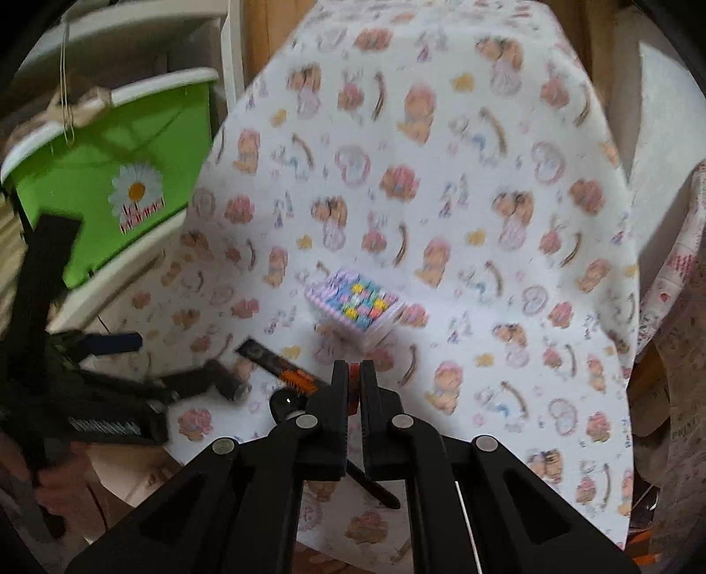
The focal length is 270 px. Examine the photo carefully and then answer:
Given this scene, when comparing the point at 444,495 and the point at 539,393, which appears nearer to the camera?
the point at 444,495

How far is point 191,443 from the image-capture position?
158mm

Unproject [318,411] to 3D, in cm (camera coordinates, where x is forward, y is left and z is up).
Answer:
(8.2, 1.1, -3.7)

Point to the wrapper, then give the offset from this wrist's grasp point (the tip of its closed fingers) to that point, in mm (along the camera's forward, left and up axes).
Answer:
(283,367), offset (81, 58, -20)

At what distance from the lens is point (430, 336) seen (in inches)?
9.25

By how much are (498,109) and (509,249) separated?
0.122 m

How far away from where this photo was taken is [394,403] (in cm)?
8.5

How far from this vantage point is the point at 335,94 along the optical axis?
183mm

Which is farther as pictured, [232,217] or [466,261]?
[232,217]

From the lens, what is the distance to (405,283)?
0.259 m

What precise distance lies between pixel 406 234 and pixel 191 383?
20.4cm

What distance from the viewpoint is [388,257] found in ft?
0.821

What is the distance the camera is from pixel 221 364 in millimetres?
215

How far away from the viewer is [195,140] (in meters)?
0.399

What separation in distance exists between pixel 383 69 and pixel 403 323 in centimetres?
22.4

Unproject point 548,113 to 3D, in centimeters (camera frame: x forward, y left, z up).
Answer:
(13.1, -15.0, 14.2)

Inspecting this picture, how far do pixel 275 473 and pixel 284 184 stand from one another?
0.255 m

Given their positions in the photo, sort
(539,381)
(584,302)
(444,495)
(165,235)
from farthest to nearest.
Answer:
(165,235) → (584,302) → (539,381) → (444,495)
